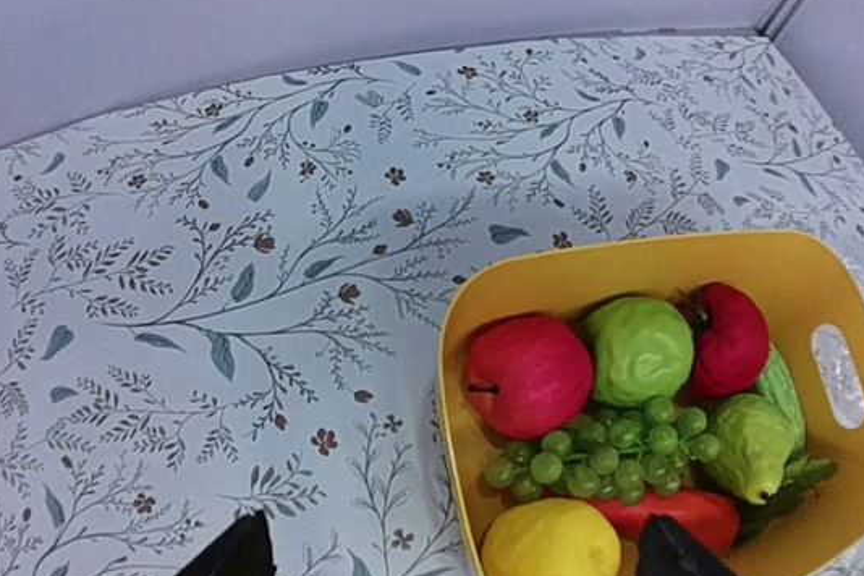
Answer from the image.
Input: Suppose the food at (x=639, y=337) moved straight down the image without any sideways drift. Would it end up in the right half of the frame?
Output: yes
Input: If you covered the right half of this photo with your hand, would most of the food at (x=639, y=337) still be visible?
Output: no
